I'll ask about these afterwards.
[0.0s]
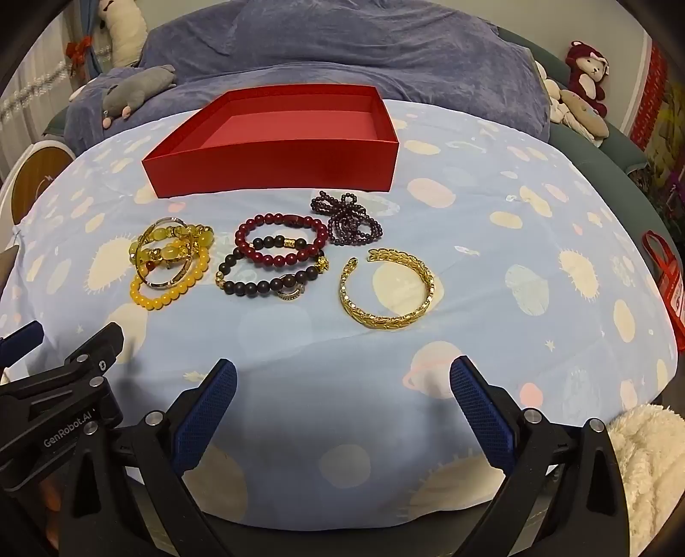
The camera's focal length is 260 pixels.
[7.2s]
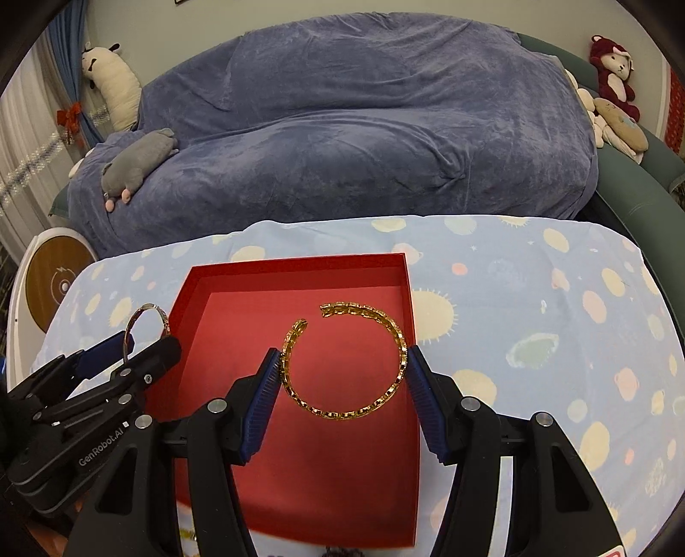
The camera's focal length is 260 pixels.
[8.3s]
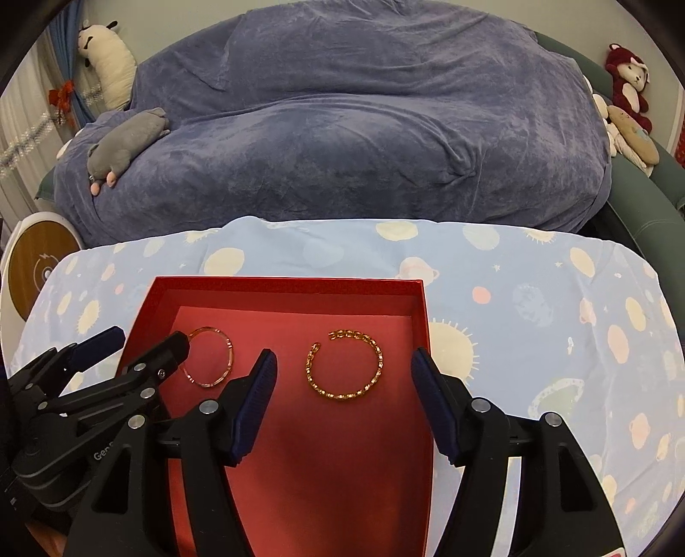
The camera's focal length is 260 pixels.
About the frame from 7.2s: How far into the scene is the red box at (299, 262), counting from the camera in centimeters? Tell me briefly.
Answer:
It's roughly 26.2 centimeters from the lens.
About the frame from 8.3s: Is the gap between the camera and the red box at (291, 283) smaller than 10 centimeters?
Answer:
No.
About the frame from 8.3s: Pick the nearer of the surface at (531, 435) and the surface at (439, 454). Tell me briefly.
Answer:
The surface at (531, 435).
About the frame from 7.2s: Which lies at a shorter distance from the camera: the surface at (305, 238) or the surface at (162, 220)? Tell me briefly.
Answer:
Should be the surface at (305, 238).
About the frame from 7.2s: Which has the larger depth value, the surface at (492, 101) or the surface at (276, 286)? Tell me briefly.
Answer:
The surface at (492, 101) is further.
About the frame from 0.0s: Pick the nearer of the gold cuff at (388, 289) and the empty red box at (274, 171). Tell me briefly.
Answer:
The gold cuff is closest.
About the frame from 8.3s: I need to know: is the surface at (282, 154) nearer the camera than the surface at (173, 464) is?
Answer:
No.
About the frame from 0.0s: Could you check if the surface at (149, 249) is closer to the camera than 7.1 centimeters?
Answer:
No.
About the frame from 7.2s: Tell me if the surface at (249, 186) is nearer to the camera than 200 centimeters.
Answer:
Yes.
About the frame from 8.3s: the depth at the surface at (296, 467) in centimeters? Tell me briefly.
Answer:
About 15.6 centimeters.
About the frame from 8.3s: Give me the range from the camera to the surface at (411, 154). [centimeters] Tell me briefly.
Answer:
Estimated at 60.1 centimeters.
